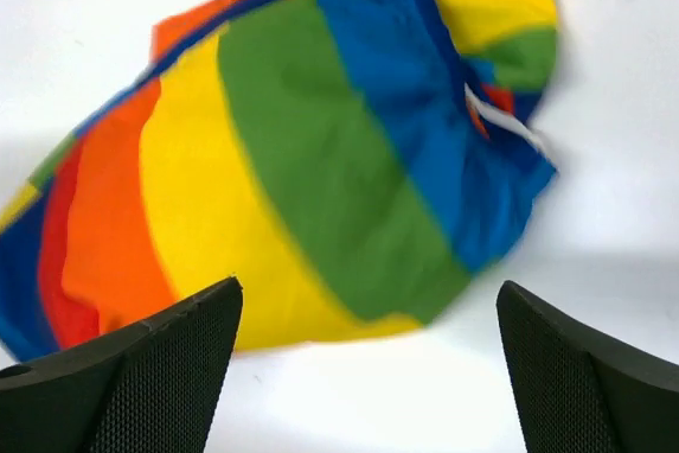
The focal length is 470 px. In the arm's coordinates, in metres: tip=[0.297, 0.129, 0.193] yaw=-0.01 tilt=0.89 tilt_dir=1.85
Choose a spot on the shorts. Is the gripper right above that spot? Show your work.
Shorts: at (305, 174)
Where the gripper would land: (442, 259)
Error right in the picture: about -0.064 m
Error up in the picture: about 0.044 m
Picture right, in the arm's axes = (cos(yaw), sin(yaw)) = (cos(-0.01), sin(-0.01)) = (1.000, -0.010)
Picture up, in the arm's axes = (-sin(yaw), cos(yaw)) = (0.010, 1.000)
Move = error right * picture right + error up * picture up = -0.064 * (1.000, -0.010) + 0.044 * (0.010, 1.000) = (-0.064, 0.045) m
New position = tip + move = (0.297, 0.129) + (-0.064, 0.045) = (0.233, 0.174) m
Distance to move = sqrt((-0.064)^2 + 0.045^2) = 0.078 m
Lined up (within 0.02 m)? 0.078 >= 0.02, so no
